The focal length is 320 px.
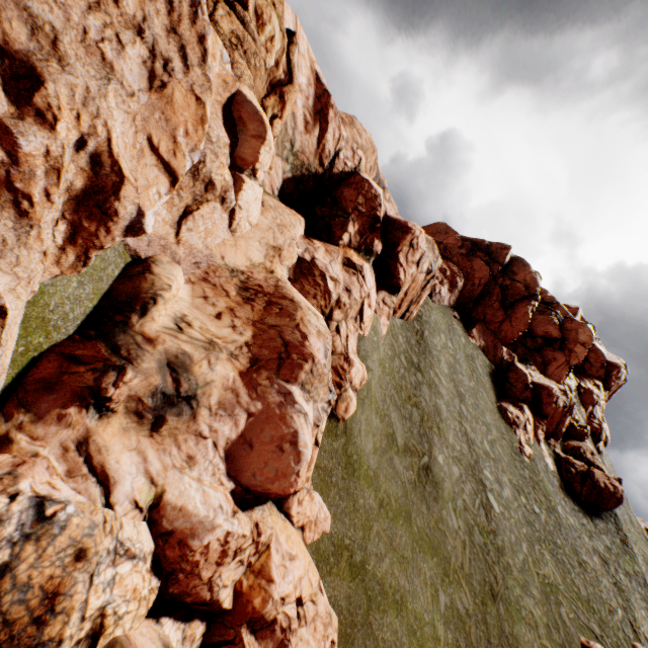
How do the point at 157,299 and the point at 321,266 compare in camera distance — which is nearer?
the point at 157,299

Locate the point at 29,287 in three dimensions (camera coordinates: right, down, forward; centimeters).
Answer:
(-513, -64, 565)

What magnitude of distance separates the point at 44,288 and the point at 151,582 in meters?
6.01

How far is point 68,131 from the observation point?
16.8 feet

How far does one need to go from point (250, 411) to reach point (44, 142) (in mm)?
6608

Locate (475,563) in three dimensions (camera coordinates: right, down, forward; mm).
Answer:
(8986, 14215, 19234)

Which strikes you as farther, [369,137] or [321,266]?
[369,137]

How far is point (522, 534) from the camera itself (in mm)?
25203

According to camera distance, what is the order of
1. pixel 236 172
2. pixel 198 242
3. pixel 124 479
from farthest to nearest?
pixel 236 172 → pixel 198 242 → pixel 124 479

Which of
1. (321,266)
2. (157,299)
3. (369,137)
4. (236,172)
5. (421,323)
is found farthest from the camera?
(421,323)

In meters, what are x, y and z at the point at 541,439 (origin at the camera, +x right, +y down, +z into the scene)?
(25.09, 13.40, 37.44)

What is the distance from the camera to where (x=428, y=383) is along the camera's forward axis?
2439 centimetres

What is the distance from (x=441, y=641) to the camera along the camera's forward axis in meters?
14.9

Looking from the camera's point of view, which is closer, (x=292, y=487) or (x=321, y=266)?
(x=292, y=487)

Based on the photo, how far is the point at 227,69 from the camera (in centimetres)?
1013

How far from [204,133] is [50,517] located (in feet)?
24.7

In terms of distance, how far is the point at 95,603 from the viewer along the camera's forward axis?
506 centimetres

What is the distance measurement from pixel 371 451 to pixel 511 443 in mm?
24494

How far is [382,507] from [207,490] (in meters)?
10.9

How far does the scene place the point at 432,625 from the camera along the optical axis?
1488 centimetres

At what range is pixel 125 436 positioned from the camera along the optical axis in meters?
6.72

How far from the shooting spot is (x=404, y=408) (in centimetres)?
2066

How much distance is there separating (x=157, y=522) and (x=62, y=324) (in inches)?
174
